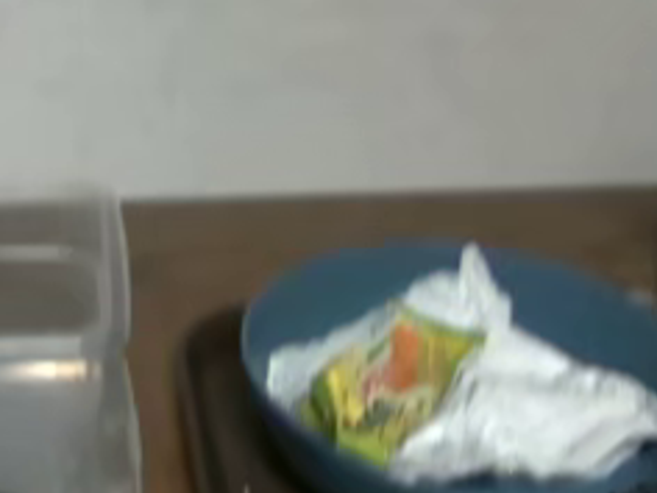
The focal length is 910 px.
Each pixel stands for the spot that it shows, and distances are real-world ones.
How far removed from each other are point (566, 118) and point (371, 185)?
154mm

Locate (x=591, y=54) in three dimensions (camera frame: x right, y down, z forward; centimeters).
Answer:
(18.7, -13.9, 67.7)

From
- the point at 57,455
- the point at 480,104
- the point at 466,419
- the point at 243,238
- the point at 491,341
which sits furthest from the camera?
the point at 480,104

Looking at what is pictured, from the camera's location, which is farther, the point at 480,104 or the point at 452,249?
the point at 480,104

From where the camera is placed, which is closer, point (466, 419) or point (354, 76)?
point (466, 419)

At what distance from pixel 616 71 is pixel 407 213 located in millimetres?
188

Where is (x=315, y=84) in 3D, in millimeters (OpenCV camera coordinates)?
(-11, -112, 628)

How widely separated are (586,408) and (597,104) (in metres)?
0.338

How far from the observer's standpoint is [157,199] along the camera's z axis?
63.6 cm

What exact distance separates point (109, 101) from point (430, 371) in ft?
0.973

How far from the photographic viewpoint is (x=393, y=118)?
657 mm

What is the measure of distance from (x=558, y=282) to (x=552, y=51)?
0.247 metres

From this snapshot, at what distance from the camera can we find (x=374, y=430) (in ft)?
1.241

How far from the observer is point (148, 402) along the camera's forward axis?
433mm

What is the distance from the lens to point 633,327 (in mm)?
449

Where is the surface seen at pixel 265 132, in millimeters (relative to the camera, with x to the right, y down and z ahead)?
(-46, -81, 635)

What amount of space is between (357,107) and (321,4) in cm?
8.0

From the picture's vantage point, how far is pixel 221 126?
24.55 inches

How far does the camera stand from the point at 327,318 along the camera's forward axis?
470mm

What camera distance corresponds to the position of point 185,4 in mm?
577

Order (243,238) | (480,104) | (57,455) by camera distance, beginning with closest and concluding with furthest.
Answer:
(57,455)
(243,238)
(480,104)

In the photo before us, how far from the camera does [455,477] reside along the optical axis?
1.291 feet
